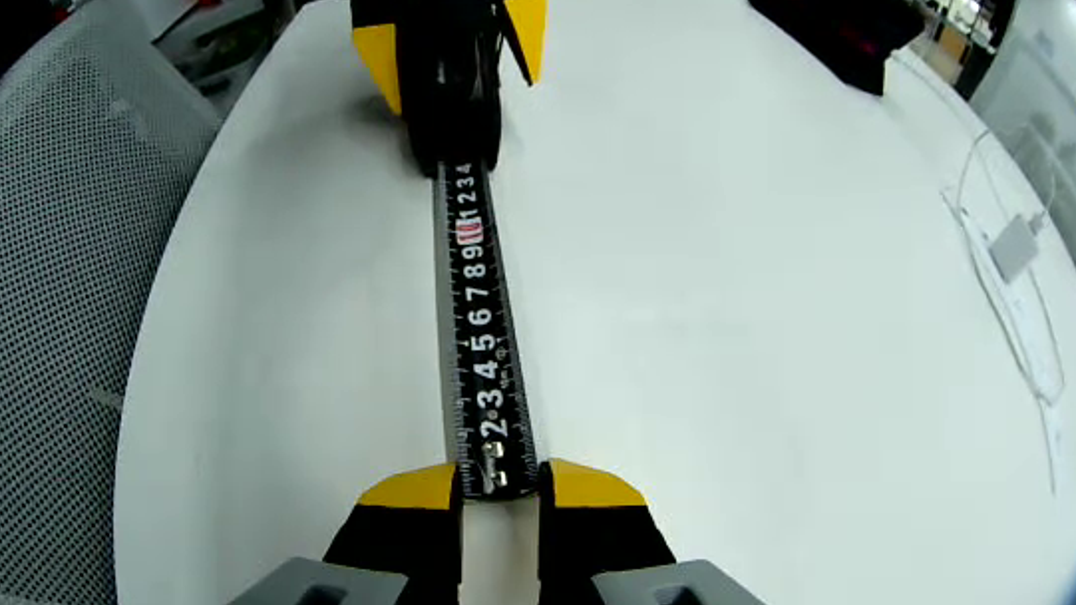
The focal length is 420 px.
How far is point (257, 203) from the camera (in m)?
0.203
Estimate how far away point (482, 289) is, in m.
0.155
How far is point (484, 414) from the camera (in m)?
0.125
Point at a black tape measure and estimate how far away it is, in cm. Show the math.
Pixel: (478, 325)
Edge pixels: (441, 337), (512, 324)
Apparent size = √((512 - 441)² + (337 - 324)²) = 72 px
Physical size ≈ 2.6 cm
Depth = focal length × physical size / apparent size = 420 × 2.6 / 72 = 15.2 cm
